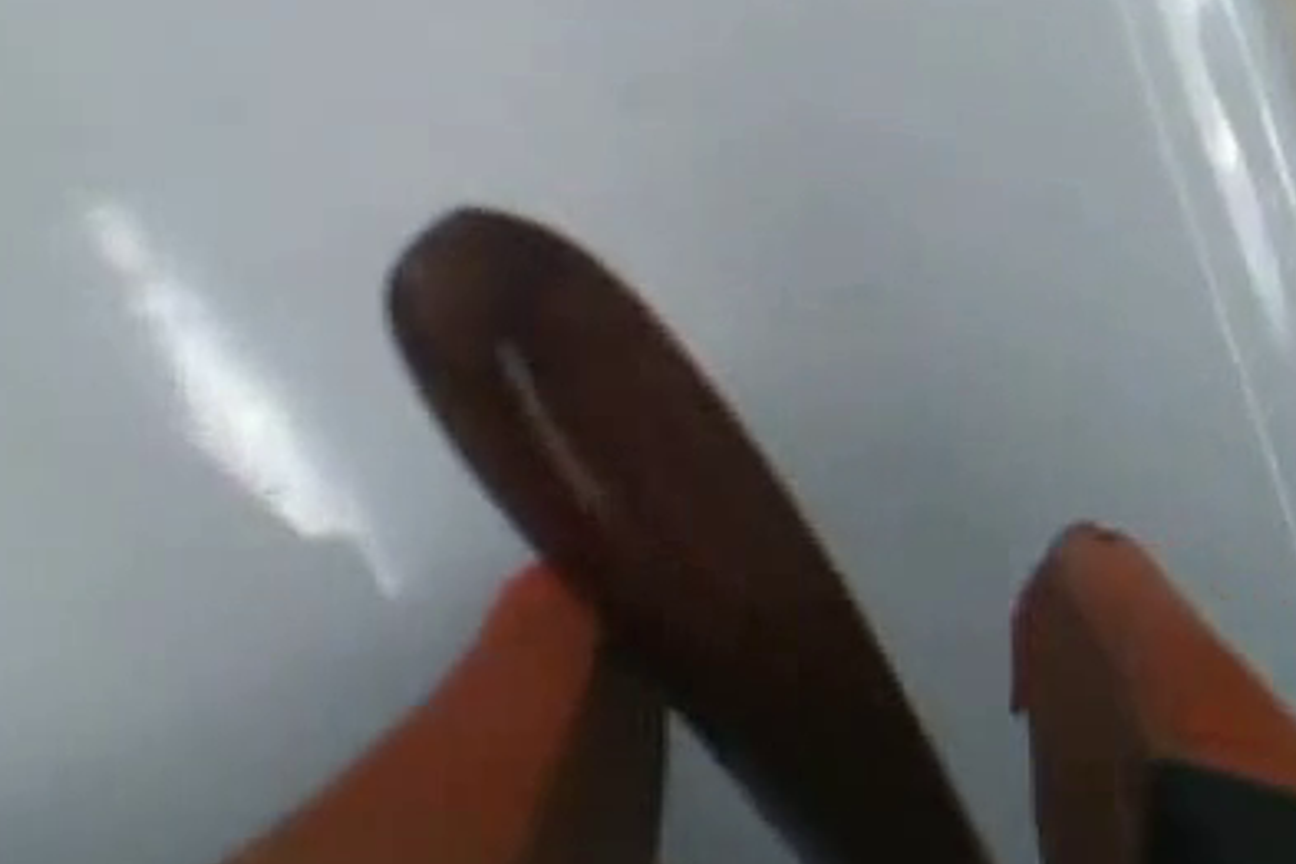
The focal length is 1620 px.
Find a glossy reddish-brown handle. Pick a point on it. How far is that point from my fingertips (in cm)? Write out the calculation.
Where the fingertips would meet: pixel (867, 643), depth ≈ 12.0 cm
Glossy reddish-brown handle: pixel (575, 407), depth ≈ 9.3 cm
Ahead = object depth - fingertip depth = 9.3 - 12.0 = -2.7 cm
Right of the fingertips ≈ -1.7 cm
Down from the fingertips ≈ -2.1 cm
Total distance = sqrt(ahead^2 + right^2 + down^2) = sqrt((-2.7)^2 + (-1.7)^2 + (-2.1)^2) = 3.8 cm
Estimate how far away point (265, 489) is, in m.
0.13
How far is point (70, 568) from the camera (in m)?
0.12
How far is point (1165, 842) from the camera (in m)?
0.08
